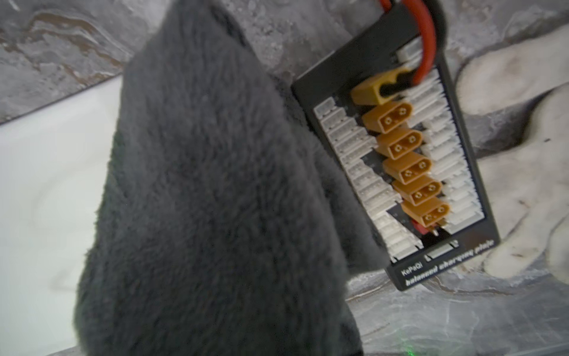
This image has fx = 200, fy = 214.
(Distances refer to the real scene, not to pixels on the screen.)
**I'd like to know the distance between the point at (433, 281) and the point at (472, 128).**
11.5 centimetres

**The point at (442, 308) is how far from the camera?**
17.2 centimetres

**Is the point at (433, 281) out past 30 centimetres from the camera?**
No

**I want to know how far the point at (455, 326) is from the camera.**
17.9 centimetres

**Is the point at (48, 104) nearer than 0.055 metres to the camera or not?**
No

